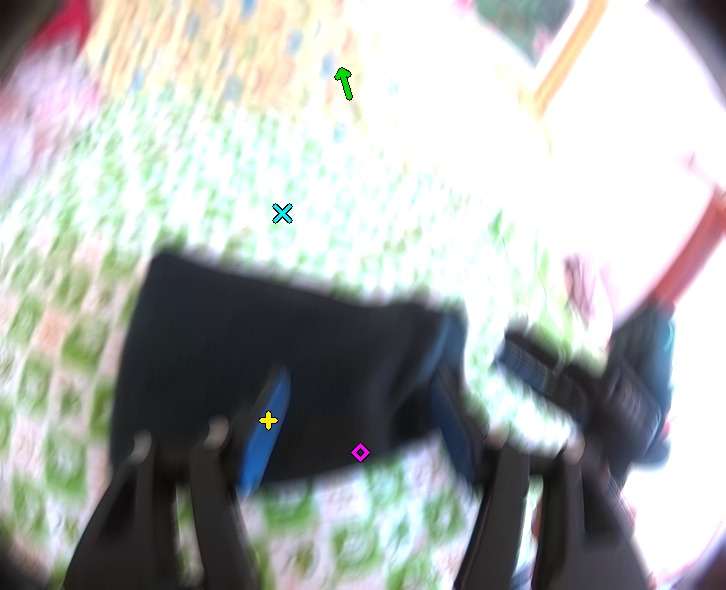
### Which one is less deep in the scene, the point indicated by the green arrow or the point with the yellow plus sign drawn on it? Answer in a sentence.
The point with the yellow plus sign drawn on it, by the look of it.

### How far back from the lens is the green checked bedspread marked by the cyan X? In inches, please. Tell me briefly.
Roughly 13.6 in from the viewpoint.

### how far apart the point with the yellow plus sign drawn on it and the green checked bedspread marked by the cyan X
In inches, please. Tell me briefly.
approx 12.3 in

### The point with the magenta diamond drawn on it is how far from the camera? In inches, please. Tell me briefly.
Close to 6.1 in.

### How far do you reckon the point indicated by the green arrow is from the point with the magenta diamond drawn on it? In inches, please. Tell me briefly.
Around 22.0 in.

